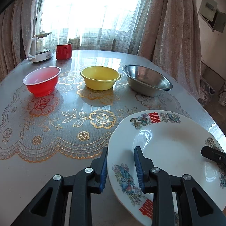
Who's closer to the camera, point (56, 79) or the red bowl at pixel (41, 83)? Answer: the red bowl at pixel (41, 83)
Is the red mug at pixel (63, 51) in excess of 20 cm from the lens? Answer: yes
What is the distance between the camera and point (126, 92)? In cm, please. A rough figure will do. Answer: around 32 cm
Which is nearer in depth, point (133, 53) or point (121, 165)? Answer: point (121, 165)
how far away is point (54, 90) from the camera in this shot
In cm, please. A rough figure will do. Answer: around 27 cm
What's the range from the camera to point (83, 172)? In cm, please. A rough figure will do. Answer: around 7 cm
